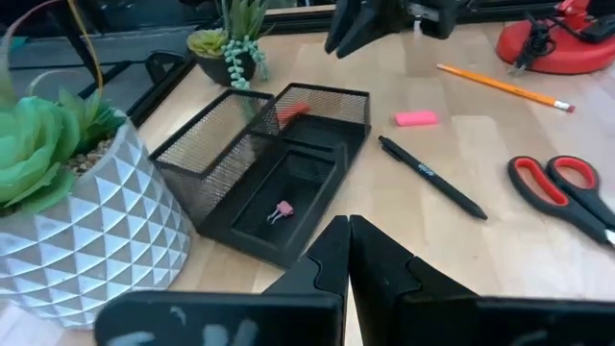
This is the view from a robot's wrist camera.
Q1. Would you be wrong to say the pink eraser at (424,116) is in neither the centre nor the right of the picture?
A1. Yes.

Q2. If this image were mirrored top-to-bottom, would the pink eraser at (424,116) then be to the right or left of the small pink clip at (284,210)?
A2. Right.

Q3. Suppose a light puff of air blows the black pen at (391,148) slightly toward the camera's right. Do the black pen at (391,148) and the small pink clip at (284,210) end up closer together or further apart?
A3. Further apart.

